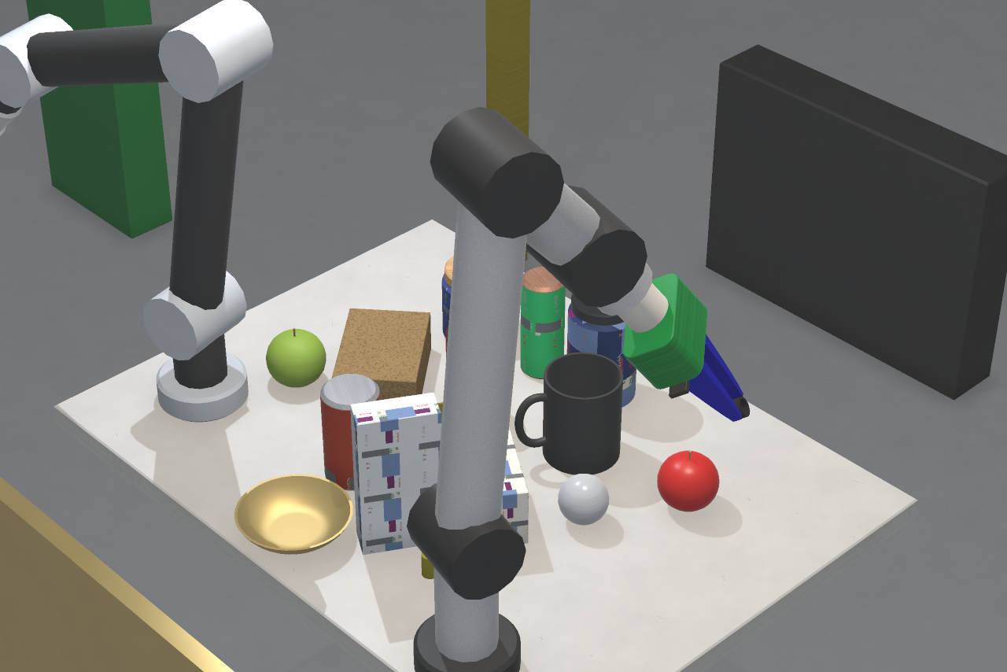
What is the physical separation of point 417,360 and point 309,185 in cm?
166.3

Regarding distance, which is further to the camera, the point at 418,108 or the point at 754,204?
the point at 418,108

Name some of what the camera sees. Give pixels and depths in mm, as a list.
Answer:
- bowl [293, 513]: 2360 mm
- can [541, 321]: 2518 mm

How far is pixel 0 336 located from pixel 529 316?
1.49 metres

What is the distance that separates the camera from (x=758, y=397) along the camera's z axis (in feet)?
11.69

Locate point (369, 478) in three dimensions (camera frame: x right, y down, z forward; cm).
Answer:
(-14.2, 15.2, 225.0)

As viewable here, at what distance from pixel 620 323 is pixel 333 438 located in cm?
36.0

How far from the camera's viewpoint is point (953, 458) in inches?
135.05

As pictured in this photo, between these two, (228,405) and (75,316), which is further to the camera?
(75,316)

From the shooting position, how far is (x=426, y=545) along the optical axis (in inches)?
80.95

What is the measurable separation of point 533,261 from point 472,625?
1.85 m

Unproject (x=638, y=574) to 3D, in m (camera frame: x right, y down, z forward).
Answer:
(0.145, 0.257, 2.284)

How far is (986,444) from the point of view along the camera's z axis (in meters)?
3.46

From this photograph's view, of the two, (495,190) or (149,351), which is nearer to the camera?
(495,190)

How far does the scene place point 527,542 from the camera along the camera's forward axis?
2.32 meters

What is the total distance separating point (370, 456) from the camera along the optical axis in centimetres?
223.3

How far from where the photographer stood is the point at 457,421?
1.96 m

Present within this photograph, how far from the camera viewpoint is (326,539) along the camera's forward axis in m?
2.32
